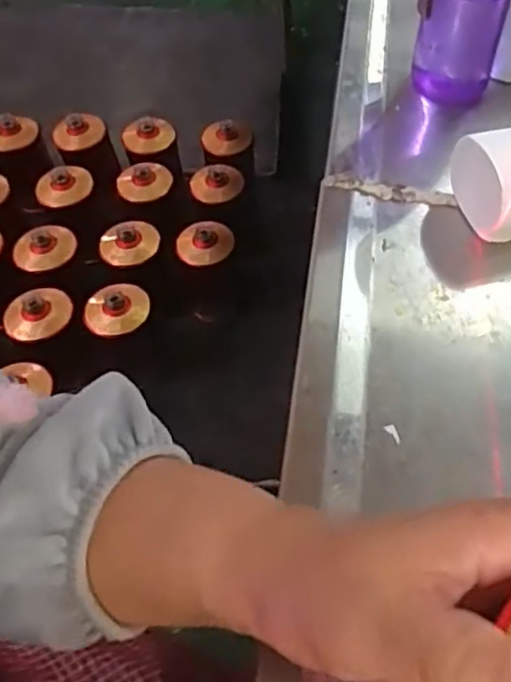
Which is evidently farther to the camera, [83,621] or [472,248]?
[472,248]

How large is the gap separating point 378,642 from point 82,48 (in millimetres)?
1557

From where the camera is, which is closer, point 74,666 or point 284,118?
point 74,666

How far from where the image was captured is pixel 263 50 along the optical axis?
4.580 ft

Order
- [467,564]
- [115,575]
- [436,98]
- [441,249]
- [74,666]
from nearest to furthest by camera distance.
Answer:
[467,564] < [115,575] < [74,666] < [441,249] < [436,98]

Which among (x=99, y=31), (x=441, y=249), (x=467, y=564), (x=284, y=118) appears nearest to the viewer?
(x=467, y=564)

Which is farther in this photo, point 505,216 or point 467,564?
point 505,216

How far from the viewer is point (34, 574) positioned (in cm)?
27.4

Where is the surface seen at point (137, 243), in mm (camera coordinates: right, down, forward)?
(-169, -152, 1009)

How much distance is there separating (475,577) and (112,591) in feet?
0.455

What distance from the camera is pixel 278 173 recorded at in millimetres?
1295

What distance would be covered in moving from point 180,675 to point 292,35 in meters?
1.626

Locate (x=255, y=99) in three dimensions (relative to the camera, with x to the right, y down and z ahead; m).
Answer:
(0.001, -0.539, 1.416)

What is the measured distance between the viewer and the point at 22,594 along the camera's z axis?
0.276 m

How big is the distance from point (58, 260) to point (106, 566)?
31.54 inches

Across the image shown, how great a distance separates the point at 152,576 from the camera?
25.4 centimetres

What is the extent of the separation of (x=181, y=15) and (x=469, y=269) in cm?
131.6

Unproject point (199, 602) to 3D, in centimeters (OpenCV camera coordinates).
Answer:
(-1.6, 8.6, 24.7)

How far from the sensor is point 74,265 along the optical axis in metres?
1.140

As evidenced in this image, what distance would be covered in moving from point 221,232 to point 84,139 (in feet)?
1.091

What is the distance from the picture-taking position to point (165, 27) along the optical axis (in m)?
1.494

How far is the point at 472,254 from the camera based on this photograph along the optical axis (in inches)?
18.14

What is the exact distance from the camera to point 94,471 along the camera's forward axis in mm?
280
